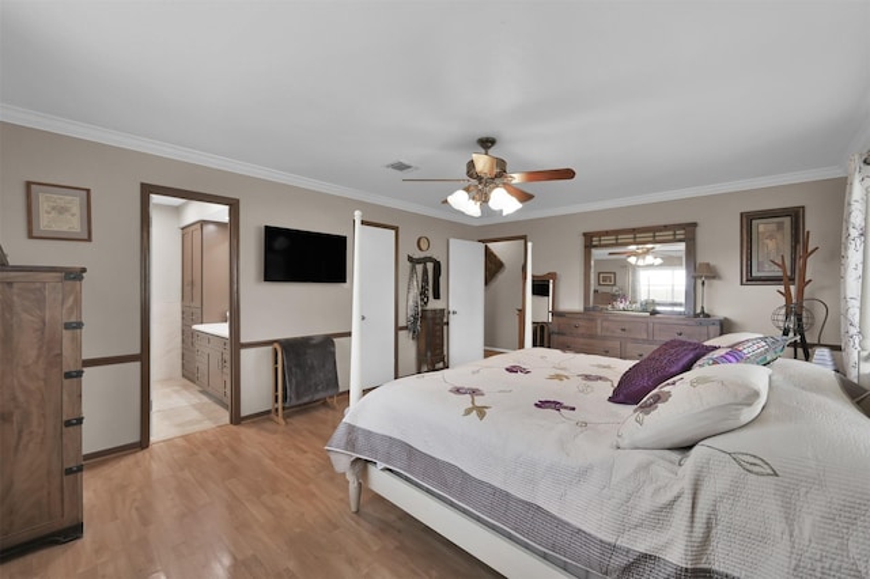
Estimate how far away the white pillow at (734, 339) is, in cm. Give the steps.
Edges: (708, 345), (759, 332)
Physical span ≈ 30.6 cm
Apparent span = sqrt((759 - 708)^2 + (345 - 332)^2) = 53 px
Focal length ≈ 370 px
Distance from the camera = focal length * physical span / apparent span = 370 * 30.6 / 53 = 213.6 cm
